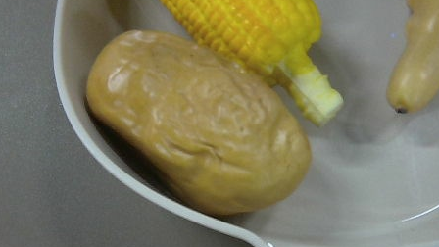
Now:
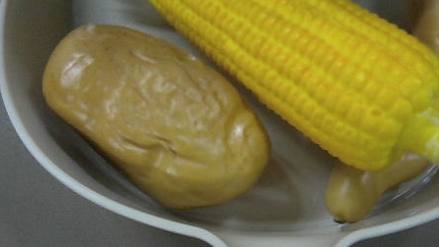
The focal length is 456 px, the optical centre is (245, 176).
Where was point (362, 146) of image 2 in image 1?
moved
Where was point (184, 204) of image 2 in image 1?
moved
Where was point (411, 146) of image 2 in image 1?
moved
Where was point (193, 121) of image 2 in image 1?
moved
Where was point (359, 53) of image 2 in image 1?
moved
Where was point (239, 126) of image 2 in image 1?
moved
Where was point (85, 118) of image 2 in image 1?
moved
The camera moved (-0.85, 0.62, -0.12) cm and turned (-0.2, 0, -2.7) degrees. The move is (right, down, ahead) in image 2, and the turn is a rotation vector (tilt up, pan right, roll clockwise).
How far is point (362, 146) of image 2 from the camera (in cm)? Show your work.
Same point in image 1: it moved, so can't triangulate
Estimated depth ≈ 15.6 cm
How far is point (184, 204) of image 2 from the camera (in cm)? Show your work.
Same point in image 1: it moved, so can't triangulate
Estimated depth ≈ 17.5 cm
